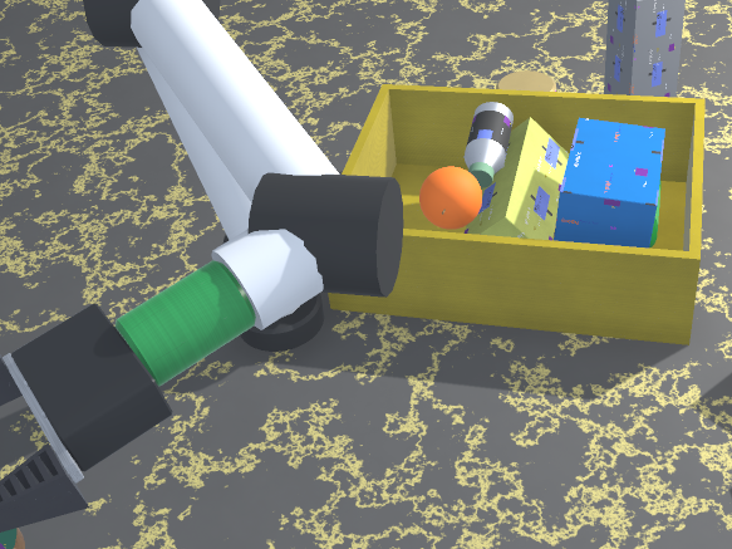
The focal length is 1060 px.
How far off is the point at (x=348, y=423) from whoever took this picture? Tell me briefly.
109.3 centimeters.
Depth reading at the box at (x=610, y=185)? Tell me briefly.
About 109.9 centimeters from the camera.
Of the two, the point at (x=399, y=180) and the point at (x=435, y=191), which is closest to the camera? Tell me briefly.
The point at (x=435, y=191).
Not the pixel distance, the real one: how far is the point at (x=435, y=191) from the box at (x=610, y=185)? Tell me briefly.
Estimated: 20.0 centimeters.
Now determine: the point at (x=674, y=226) or the point at (x=642, y=185), which is farther from the camera? Tell me briefly.
That's the point at (x=674, y=226).
